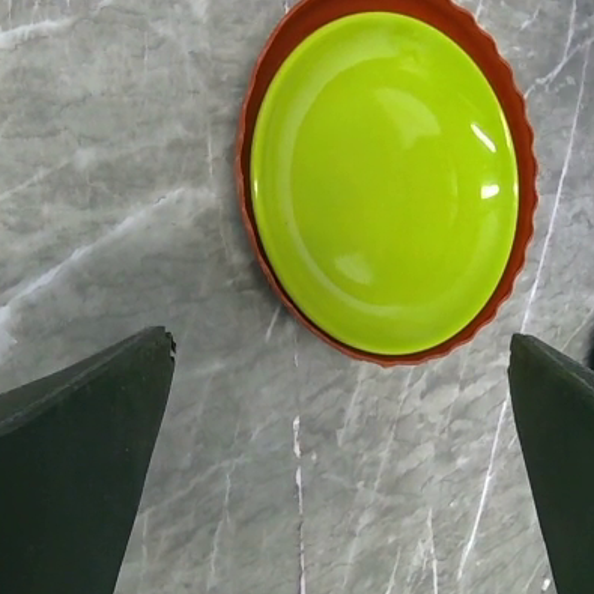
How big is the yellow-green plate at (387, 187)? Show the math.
True span ≈ 15.0 cm
Opposite edges: (368, 12), (399, 354)
Apparent span = sqrt((399 - 368)^2 + (354 - 12)^2) = 343 px
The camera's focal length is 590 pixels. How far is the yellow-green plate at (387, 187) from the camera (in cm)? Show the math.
Depth = focal length * true span / apparent span = 590 * 15.0 / 343 = 25.8 cm
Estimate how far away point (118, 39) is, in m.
0.21
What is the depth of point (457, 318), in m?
0.29
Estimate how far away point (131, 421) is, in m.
0.12
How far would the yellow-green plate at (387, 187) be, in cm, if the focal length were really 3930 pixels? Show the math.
Depth = focal length * true span / apparent span = 3930 * 15.0 / 343 = 171.9 cm
